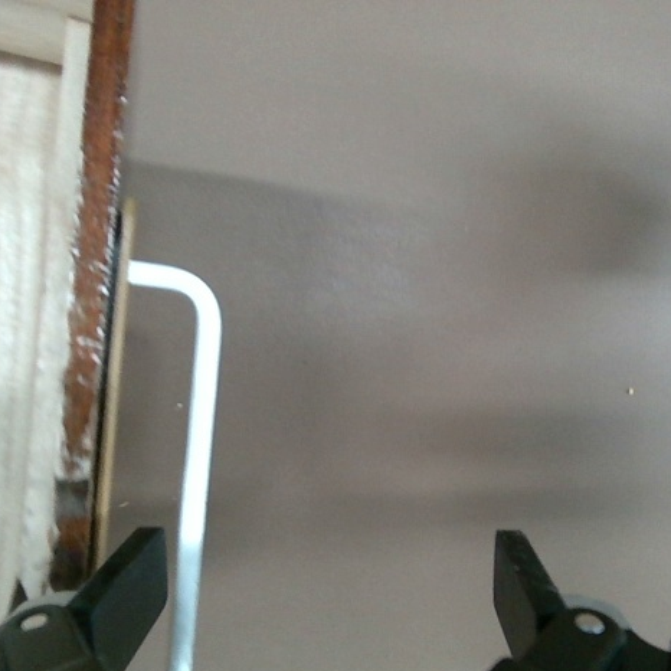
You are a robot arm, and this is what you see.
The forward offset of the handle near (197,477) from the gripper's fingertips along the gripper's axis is 16 cm.
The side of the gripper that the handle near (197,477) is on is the left.
